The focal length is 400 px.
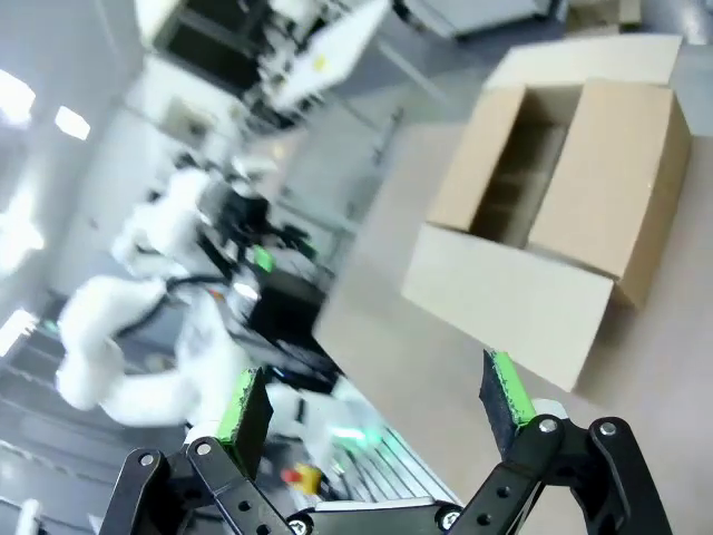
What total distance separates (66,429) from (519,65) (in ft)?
15.252

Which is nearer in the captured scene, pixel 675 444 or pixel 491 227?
pixel 675 444

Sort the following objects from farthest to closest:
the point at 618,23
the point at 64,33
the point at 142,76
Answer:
the point at 142,76 → the point at 64,33 → the point at 618,23

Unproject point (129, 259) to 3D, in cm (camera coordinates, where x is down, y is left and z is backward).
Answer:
(-7.9, 106.1, -167.8)

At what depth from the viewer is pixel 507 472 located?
80mm

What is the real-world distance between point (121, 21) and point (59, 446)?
4.703 m

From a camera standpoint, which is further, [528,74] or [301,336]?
[301,336]

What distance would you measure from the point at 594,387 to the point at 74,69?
15.180 feet

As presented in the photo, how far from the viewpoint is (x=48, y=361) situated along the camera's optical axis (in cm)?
376.5

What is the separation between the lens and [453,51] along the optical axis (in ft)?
8.124

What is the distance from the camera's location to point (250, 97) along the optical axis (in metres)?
5.905

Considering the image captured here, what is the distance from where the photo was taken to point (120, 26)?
11.561 feet

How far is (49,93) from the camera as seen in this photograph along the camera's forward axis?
268.9cm

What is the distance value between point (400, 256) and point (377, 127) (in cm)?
264.3

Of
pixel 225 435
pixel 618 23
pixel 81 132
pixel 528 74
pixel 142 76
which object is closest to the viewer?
pixel 225 435

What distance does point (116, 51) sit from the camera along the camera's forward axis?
12.801 ft

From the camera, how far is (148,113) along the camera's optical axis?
18.489ft

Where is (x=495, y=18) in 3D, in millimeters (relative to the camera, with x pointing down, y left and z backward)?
(-1528, -817, -1958)

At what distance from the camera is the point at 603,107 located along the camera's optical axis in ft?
1.278

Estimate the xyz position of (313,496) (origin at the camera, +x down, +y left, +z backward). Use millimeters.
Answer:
(598, 119, -981)

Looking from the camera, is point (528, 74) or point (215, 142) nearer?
point (528, 74)

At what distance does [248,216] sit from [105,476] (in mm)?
3932

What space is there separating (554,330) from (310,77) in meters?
2.213
